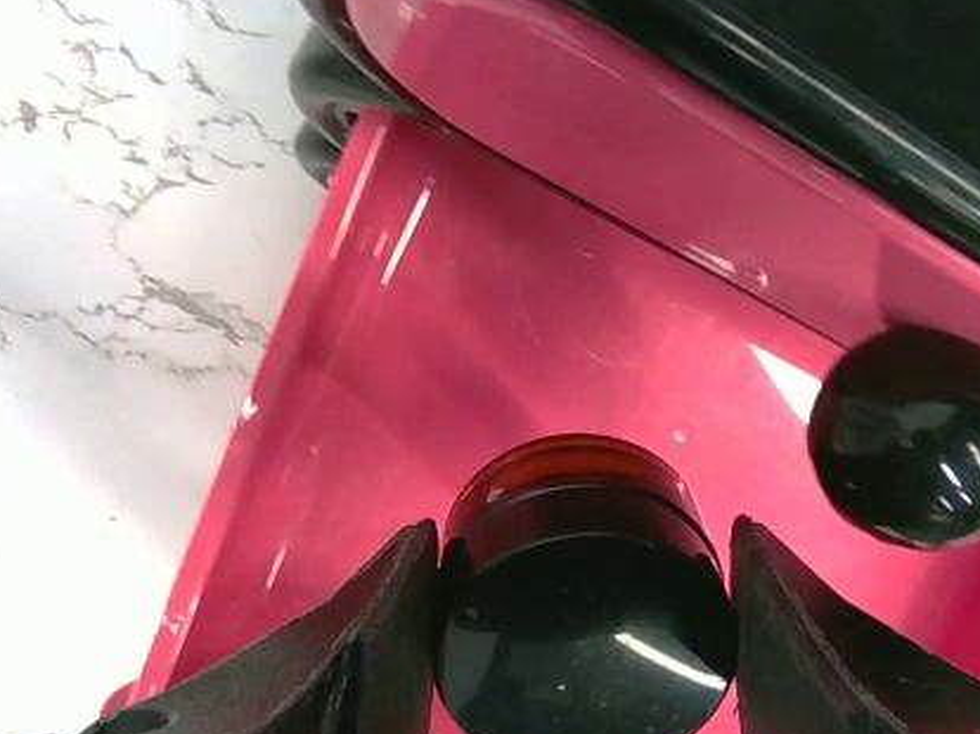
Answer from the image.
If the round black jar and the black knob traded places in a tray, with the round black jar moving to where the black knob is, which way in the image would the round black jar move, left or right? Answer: right
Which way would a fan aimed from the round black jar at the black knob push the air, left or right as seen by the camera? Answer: right
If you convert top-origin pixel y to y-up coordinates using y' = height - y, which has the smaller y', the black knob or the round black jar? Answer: the round black jar
